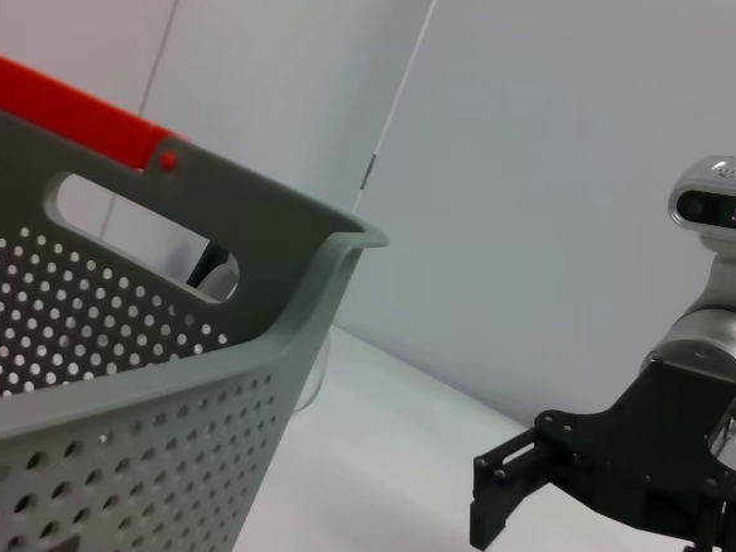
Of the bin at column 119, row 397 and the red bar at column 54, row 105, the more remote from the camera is the red bar.
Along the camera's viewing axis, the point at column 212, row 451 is 23.8 centimetres out.
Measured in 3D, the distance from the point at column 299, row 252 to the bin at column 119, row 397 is 16.8 centimetres.
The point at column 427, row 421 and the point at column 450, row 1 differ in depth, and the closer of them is the point at column 427, row 421.
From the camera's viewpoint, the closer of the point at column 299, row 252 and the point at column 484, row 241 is the point at column 299, row 252.
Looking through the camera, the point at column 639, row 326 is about 79.4 centimetres away.
